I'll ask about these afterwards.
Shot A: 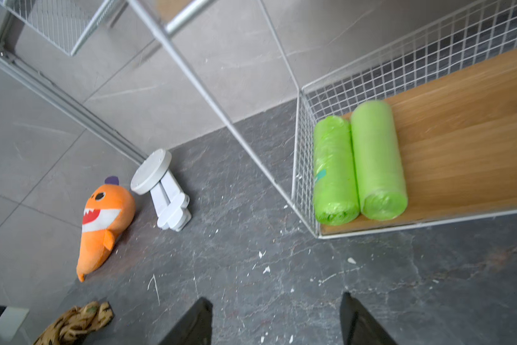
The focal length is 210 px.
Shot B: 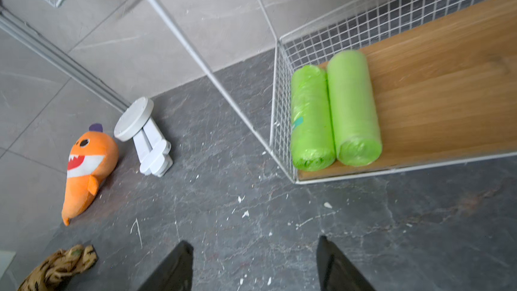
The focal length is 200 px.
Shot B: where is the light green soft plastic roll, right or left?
Right
